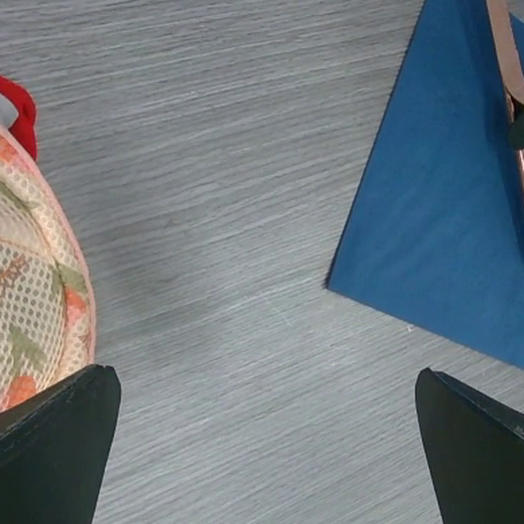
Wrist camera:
Query: Please find the distance between the copper knife and the gripper's fingertips. Report lengths in meters.
Result: Approx. 0.262 meters.
Query: How far does the dark blue napkin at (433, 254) sit from the gripper fingertips? Report lengths in meters.
Result: Approx. 0.202 meters.
